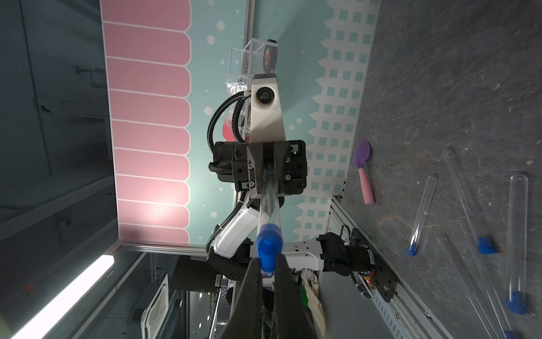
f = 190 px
[request] Which of the point at (331,237) and the point at (266,154) is at the greater distance from the camera?
[reply] the point at (331,237)
[request] Compute the depth of the point at (155,71) in camera coordinates.
[reply] 69.9 cm
[request] How far away does the point at (462,56) sit from the point where this was shot?
[reply] 33.5 cm
[request] Need to know the nearer one: the point at (317,93) or the point at (437,229).
[reply] the point at (437,229)
[request] What's the straight distance from the point at (437,229) over to the point at (266,154)?
[reply] 35.8 cm
[request] Camera distance of the point at (326,190)?
[reply] 82.8 cm
